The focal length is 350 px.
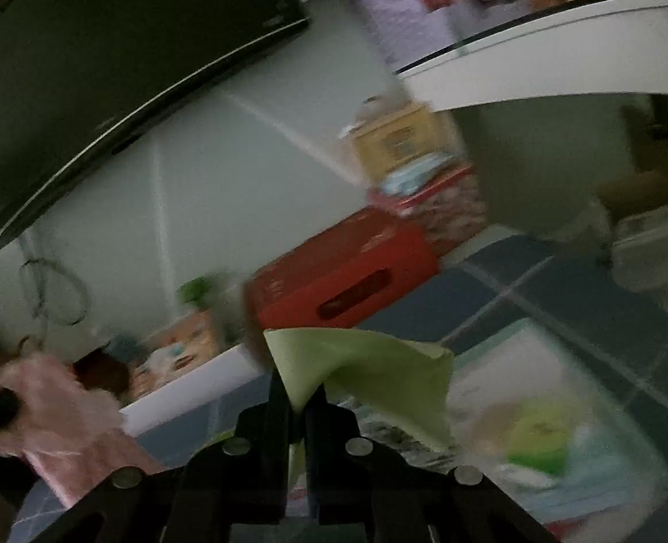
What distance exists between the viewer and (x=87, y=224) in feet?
2.294

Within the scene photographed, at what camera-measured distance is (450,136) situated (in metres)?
0.754

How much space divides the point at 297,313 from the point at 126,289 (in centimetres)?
48.1

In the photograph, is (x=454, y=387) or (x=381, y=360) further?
(x=454, y=387)

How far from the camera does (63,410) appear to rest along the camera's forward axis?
0.124 meters

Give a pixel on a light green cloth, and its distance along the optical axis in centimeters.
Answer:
(366, 373), 10.7 centimeters

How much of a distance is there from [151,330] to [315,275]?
1.626 ft

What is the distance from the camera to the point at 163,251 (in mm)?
773

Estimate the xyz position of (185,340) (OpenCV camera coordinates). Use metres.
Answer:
(-0.304, 0.142, 0.669)

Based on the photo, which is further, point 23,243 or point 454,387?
point 23,243

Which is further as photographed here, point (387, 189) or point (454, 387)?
point (387, 189)

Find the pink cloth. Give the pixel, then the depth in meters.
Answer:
[56,396], 0.126 meters

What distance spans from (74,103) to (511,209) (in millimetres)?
1143

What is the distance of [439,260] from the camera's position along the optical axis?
718mm

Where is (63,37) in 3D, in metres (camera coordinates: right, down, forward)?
(-0.506, -0.477, 0.421)

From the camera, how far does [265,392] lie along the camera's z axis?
47.5 centimetres

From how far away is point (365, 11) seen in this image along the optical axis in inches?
25.95

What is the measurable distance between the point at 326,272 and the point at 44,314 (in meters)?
0.768

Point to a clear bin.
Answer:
(544, 431)

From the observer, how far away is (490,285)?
1.433 ft
